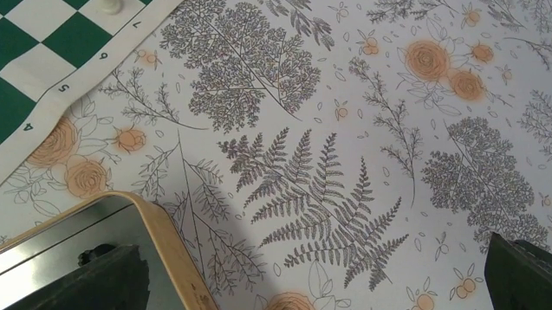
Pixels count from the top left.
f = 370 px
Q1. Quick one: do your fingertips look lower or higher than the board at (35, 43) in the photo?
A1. lower

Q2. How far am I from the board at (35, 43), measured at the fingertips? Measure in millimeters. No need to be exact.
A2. 304 millimetres

